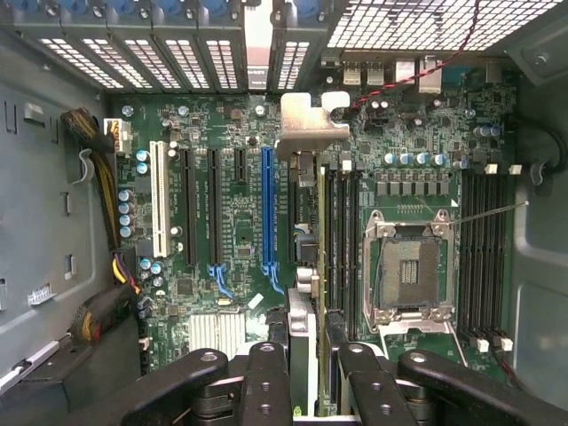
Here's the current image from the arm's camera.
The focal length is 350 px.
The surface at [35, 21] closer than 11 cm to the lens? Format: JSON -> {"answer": false}
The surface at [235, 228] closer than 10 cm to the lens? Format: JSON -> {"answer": false}
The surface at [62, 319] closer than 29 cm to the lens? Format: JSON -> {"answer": true}
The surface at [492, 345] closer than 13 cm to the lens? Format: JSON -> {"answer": false}
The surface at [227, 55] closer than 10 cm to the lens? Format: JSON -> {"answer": false}
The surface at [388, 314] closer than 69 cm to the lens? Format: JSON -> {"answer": true}
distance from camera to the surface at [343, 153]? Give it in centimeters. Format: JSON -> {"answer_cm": 27.5}
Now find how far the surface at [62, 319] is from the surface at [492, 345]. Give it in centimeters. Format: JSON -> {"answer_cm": 31.4}
